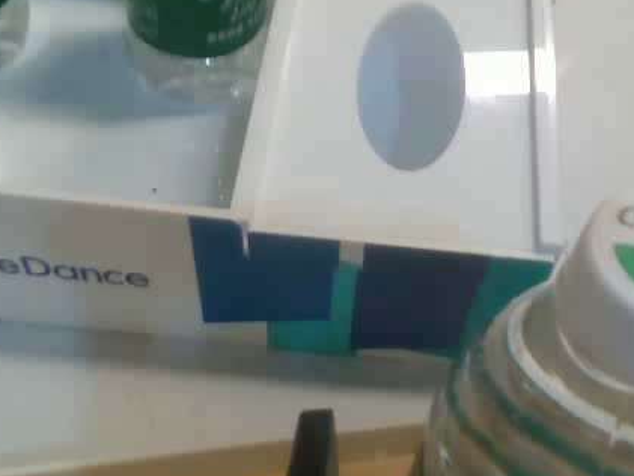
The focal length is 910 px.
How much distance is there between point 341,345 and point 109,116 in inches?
6.15

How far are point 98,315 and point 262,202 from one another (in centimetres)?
8.7

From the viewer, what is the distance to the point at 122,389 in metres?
0.339

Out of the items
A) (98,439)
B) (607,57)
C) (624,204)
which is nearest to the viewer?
(624,204)

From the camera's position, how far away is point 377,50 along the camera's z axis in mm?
351

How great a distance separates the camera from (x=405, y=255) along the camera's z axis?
298mm

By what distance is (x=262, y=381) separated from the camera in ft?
1.125

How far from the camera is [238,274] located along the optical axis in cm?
31.5

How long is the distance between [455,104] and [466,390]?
0.163 metres

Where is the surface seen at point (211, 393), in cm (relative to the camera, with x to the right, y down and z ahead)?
(-3.9, 5.8, 33.9)

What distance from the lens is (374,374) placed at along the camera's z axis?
347 mm

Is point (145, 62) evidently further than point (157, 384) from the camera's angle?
Yes

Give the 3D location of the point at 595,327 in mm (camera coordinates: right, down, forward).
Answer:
(51, 16, 165)

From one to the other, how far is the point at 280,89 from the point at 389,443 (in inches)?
5.25

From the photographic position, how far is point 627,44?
46.8 centimetres

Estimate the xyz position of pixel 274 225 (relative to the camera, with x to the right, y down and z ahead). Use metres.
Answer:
(-0.014, -0.004, 0.297)

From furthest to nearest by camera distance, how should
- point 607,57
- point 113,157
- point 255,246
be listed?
point 607,57, point 113,157, point 255,246

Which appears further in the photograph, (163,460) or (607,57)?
(607,57)

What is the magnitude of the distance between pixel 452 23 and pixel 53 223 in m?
0.171

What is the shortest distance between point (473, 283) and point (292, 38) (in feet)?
0.386

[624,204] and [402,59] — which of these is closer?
[624,204]

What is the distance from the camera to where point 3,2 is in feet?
1.341

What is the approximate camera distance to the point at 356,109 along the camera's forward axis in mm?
331
